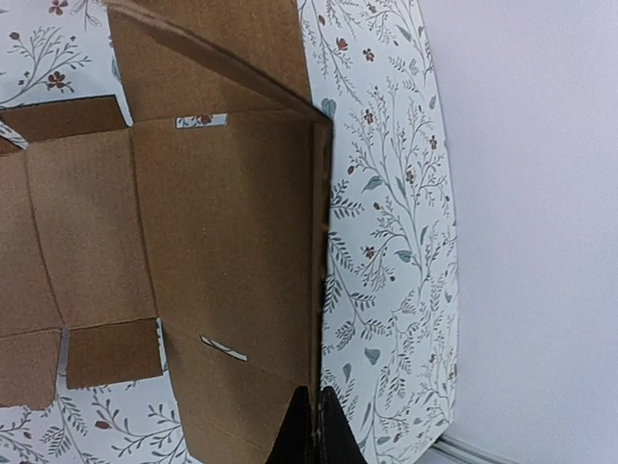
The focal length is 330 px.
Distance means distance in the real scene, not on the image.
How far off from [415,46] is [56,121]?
16.19 inches

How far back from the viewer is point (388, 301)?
35.3cm

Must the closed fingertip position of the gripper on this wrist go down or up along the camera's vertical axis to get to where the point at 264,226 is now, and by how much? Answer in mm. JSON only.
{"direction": "up", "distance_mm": 54}

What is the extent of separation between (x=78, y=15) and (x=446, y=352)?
22.88 inches

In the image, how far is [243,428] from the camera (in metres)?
0.155

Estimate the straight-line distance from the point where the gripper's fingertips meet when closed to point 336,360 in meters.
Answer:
0.230

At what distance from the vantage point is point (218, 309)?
0.472ft

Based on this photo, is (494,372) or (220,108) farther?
(494,372)

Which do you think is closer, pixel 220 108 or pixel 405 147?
pixel 220 108

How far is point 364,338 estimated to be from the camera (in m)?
0.333

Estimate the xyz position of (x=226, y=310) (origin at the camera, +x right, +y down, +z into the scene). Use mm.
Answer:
(-38, 36, 141)

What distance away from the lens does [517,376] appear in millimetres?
396

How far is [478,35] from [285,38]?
15.32 inches

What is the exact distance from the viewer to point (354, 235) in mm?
315

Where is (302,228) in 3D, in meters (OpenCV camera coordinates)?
(-0.003, 0.000, 0.110)

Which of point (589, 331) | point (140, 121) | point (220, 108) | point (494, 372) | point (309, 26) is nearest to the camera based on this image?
point (220, 108)

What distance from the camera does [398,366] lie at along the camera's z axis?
0.377m

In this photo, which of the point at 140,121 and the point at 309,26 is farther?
the point at 309,26

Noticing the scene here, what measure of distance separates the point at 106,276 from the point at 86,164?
0.200ft

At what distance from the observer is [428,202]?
1.289 feet

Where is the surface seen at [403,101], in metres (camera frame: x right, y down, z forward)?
(0.109, -0.150, 0.357)

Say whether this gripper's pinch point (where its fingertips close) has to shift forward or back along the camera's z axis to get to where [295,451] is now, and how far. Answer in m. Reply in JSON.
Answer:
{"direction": "back", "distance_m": 0.033}

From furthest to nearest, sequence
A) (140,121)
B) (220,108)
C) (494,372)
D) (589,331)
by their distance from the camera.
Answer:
(494,372) → (589,331) → (140,121) → (220,108)

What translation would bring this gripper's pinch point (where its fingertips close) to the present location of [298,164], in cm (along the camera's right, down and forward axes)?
(-0.5, -7.4, 1.2)

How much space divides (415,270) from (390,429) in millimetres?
222

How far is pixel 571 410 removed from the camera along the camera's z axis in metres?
0.325

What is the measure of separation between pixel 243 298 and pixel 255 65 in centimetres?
9.0
